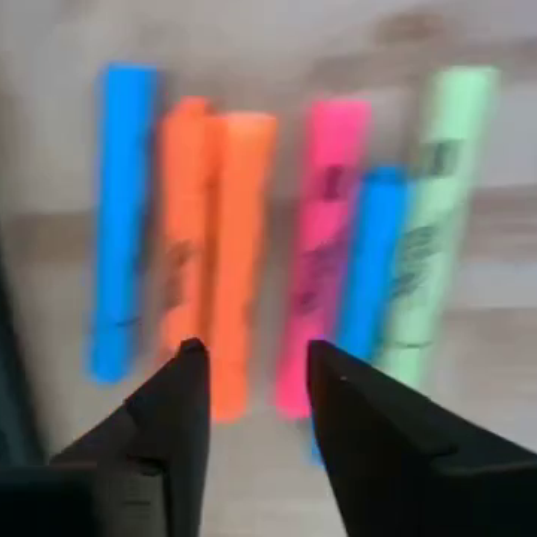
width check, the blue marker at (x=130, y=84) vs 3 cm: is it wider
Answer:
Nope
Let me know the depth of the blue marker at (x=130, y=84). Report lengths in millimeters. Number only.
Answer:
162
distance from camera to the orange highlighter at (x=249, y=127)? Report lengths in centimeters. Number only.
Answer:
16.0
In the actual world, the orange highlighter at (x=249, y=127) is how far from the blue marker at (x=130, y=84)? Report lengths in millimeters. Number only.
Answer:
43
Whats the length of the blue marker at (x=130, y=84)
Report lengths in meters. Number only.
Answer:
0.123
